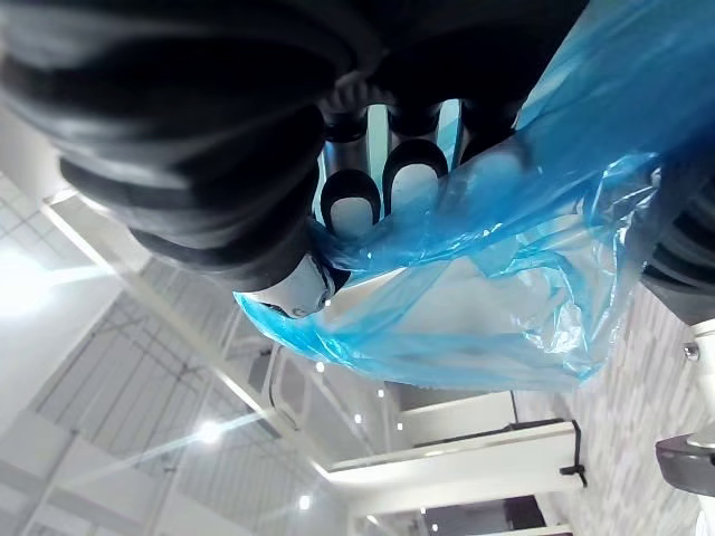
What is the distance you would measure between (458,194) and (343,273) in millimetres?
40

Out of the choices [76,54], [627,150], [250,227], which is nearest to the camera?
[76,54]

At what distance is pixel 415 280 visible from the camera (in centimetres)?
10.8

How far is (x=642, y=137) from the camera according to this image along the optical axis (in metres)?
0.091

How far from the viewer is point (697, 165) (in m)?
0.092

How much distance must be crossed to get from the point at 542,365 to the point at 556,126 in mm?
78

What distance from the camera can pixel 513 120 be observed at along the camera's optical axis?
0.091m

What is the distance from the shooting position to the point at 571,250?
99mm

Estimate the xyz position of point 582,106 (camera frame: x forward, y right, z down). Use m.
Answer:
(0.089, 0.061, -0.045)

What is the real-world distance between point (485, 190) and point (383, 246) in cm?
3.1

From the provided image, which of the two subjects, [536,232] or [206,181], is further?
[536,232]

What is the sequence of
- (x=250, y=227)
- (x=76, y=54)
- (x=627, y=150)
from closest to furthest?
(x=76, y=54), (x=250, y=227), (x=627, y=150)

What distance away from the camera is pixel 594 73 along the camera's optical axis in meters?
0.091

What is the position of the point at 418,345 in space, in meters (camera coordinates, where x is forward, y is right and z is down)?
(0.119, 0.024, 0.023)

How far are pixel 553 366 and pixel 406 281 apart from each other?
62 mm

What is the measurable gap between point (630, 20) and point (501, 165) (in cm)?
5.5

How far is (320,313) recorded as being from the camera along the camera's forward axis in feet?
0.375

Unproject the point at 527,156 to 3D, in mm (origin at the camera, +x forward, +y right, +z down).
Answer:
(87, 46, -31)

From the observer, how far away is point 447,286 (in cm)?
11.2

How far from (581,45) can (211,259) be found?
11.3 cm

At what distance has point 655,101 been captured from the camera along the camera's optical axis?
9.0 centimetres

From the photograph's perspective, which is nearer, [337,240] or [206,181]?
[206,181]

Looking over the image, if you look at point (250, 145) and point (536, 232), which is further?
point (536, 232)
